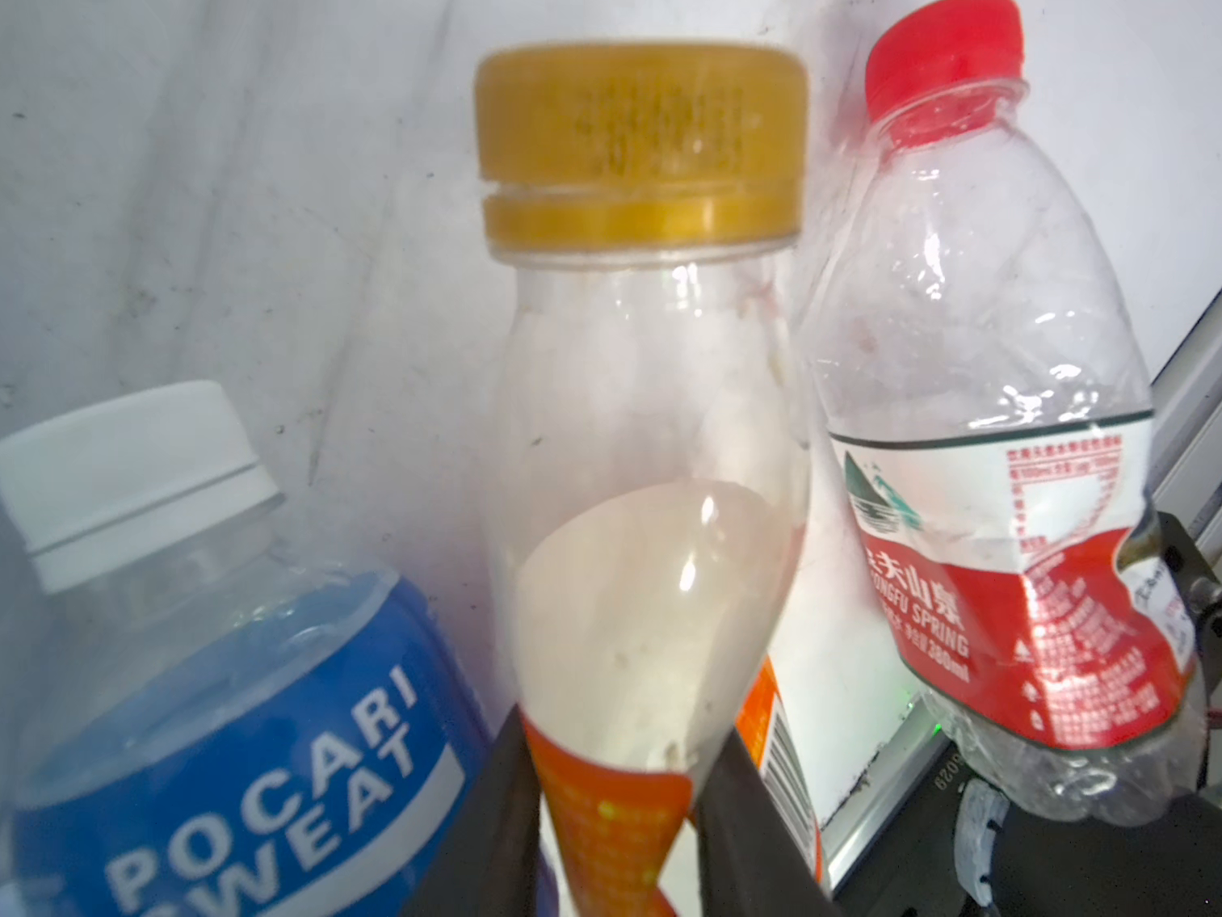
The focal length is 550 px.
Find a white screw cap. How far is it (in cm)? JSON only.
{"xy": [120, 477], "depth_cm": 8.0}
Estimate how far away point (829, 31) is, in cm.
14.2
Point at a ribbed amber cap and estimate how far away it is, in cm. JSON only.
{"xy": [637, 144], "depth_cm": 5.4}
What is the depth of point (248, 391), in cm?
11.8
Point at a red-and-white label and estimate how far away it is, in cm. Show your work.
Location: (1047, 636)
Edge pixels: (993, 437), (1056, 748)
Span in the image = √((1056 - 993)² + (748 - 437)²) = 317 px
True span ≈ 6.5 cm
Depth = focal length × true span / span in the image = 550 × 6.5 / 317 = 11.3 cm
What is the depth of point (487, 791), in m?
0.073
